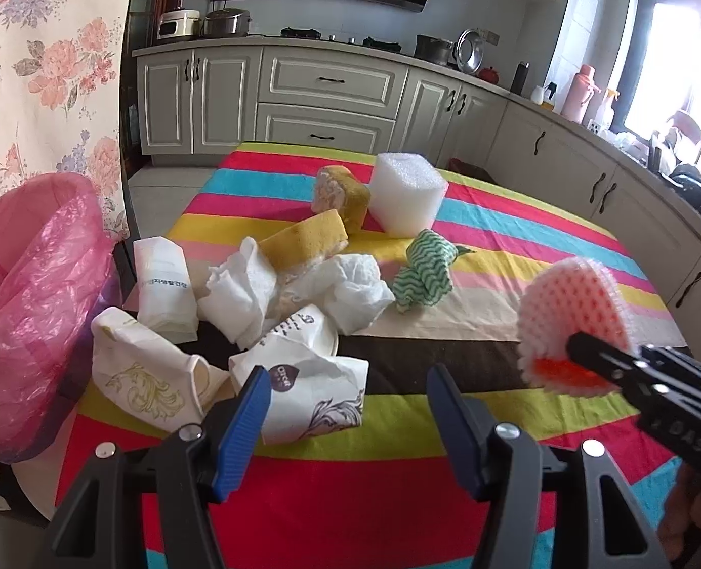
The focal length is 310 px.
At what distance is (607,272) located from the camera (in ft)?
0.485

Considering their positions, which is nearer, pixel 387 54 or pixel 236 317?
pixel 236 317

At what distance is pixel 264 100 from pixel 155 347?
1.669 meters

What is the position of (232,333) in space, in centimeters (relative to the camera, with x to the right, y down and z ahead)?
(-7.1, 2.9, 17.7)

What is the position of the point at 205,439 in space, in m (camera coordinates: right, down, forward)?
(-0.040, 0.043, 0.072)

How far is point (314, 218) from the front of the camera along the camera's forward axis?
0.202 meters

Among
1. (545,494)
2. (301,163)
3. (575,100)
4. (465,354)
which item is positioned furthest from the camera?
(575,100)

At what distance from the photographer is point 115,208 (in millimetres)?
472

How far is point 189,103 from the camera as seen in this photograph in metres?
1.354

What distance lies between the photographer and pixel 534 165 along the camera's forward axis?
1203 mm

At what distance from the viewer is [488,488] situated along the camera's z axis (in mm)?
60

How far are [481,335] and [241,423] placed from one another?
206 millimetres

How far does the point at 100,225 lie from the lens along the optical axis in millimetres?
179

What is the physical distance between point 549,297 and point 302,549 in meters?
0.196

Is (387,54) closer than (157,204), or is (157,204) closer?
(387,54)

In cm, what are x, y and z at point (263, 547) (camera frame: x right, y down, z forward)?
(-4.3, 13.0, 10.9)

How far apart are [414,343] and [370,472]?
3.91 inches

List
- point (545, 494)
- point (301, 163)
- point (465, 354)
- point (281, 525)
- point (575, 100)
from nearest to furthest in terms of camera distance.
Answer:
point (281, 525)
point (545, 494)
point (465, 354)
point (301, 163)
point (575, 100)

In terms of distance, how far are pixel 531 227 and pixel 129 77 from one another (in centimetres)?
222.2

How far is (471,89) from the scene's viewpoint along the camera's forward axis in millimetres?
1359

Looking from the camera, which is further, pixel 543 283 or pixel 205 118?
pixel 205 118

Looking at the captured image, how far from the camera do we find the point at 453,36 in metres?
1.510

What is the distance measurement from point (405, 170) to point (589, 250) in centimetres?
39.9
